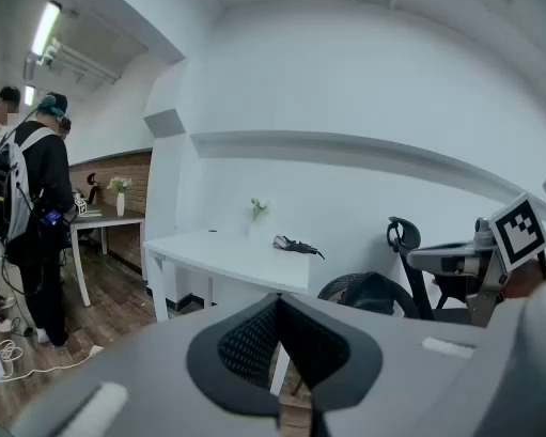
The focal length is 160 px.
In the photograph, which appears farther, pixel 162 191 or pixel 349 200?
pixel 162 191

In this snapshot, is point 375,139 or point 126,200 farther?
point 126,200

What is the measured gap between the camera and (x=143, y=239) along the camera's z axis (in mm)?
1485

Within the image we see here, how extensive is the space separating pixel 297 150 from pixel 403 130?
0.700 metres

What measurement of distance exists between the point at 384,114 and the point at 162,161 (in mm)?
1643

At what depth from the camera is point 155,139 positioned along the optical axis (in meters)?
1.167

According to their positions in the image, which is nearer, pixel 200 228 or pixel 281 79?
pixel 281 79

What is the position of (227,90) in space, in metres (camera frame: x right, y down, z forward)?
(-0.353, -0.966, 0.998)

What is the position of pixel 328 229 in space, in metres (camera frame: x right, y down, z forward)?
(0.371, 0.073, 1.041)

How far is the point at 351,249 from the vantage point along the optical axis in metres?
1.011

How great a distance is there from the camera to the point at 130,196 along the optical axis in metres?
1.590

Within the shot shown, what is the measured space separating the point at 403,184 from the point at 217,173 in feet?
4.498

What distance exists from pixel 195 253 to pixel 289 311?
0.698 m

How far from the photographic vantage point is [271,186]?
1121 millimetres

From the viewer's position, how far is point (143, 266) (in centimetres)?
153.8

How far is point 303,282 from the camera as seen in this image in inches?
21.37

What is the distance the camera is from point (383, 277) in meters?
0.737

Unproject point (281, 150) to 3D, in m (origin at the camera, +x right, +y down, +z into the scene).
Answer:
(0.059, -0.487, 1.088)

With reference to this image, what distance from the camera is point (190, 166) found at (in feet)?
3.878

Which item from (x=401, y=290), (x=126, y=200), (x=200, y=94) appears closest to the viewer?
(x=401, y=290)

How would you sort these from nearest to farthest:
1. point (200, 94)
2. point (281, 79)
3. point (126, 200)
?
1. point (281, 79)
2. point (200, 94)
3. point (126, 200)

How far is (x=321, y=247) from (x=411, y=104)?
115.0cm

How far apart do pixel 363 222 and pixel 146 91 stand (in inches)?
103.89
